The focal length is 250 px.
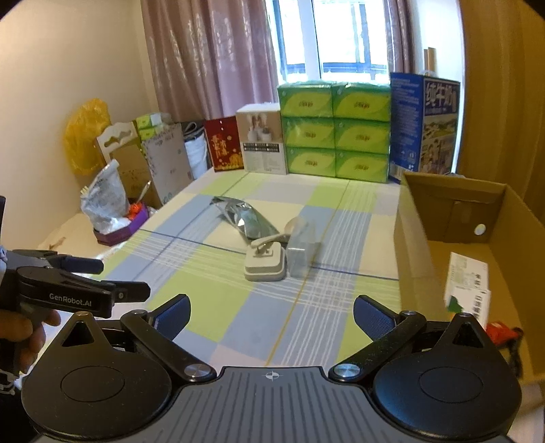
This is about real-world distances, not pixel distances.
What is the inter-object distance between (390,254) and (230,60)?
158.3 centimetres

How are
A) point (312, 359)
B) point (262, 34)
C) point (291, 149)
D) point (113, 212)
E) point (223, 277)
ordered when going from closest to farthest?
point (312, 359) → point (223, 277) → point (291, 149) → point (113, 212) → point (262, 34)

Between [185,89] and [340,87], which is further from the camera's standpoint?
[185,89]

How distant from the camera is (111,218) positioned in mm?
1058

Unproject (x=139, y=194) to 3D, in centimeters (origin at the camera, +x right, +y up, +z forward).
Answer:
(-70.7, 22.1, 124.1)

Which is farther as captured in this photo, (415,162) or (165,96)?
(165,96)

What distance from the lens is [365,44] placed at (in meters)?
1.241

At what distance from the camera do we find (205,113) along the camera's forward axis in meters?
1.599

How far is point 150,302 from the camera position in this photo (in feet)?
1.225

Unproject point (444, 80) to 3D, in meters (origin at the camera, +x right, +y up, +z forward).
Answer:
(0.411, 0.366, 0.416)

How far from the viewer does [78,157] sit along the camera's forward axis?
1.210 metres

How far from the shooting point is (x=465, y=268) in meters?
0.306

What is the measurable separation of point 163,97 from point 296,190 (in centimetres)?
172.5

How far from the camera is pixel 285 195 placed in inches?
23.57

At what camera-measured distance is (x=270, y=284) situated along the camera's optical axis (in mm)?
384

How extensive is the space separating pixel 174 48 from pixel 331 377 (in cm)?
208.6

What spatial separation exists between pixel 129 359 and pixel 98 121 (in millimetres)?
1724
